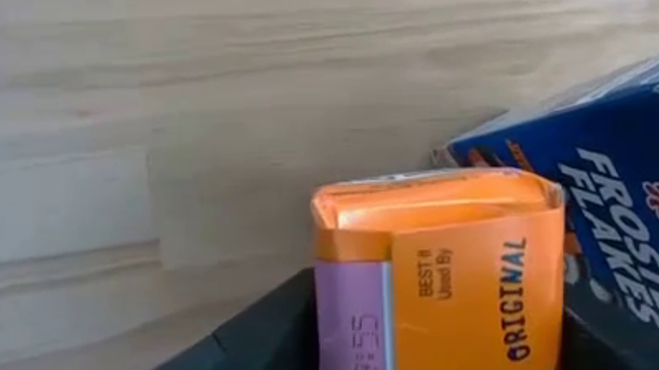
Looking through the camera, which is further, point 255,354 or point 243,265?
point 243,265

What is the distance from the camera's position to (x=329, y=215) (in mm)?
78

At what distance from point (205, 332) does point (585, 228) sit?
0.133 metres

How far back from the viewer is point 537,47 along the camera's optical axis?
222mm

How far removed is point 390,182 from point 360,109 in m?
0.125

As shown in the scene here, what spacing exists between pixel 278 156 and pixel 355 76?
0.043 m

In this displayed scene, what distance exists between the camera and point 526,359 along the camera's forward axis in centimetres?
7.8

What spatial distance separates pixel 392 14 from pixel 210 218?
105mm

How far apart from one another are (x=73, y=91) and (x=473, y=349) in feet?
0.538

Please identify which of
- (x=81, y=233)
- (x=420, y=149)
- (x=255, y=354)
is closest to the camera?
(x=255, y=354)

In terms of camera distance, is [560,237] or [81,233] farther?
[81,233]

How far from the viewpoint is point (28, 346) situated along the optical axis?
0.604 ft

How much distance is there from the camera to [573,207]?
0.442 ft

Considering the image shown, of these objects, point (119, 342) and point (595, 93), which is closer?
point (595, 93)

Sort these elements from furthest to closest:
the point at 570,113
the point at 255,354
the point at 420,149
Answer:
1. the point at 420,149
2. the point at 570,113
3. the point at 255,354

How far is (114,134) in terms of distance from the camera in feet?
0.625

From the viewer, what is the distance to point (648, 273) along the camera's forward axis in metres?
0.115

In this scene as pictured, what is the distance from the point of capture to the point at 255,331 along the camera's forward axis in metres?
0.077

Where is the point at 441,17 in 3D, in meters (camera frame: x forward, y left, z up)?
(0.214, -0.046, 0.067)

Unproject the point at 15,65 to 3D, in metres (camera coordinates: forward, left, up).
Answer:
(0.186, 0.102, 0.039)

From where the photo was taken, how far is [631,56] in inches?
9.08

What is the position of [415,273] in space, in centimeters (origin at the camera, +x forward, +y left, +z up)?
(7.6, -1.3, -1.3)
